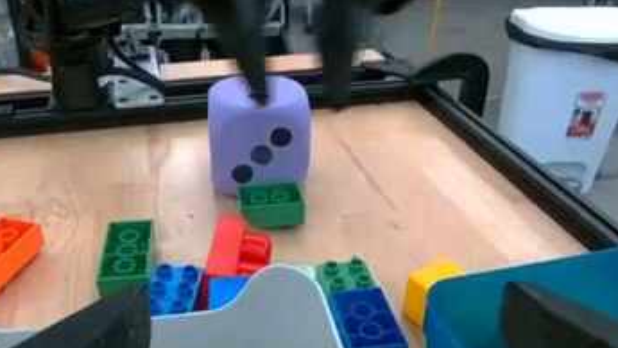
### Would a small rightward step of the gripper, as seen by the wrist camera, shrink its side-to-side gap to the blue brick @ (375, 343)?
Yes

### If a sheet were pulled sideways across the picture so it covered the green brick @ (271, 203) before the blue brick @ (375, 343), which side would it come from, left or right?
Left

